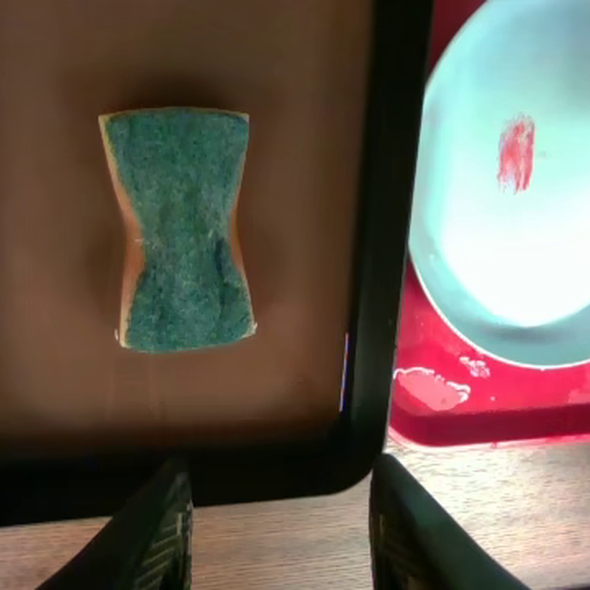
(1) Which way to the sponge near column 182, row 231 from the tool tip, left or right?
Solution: That's left.
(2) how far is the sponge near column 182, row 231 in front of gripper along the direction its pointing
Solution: About 11.5 centimeters.
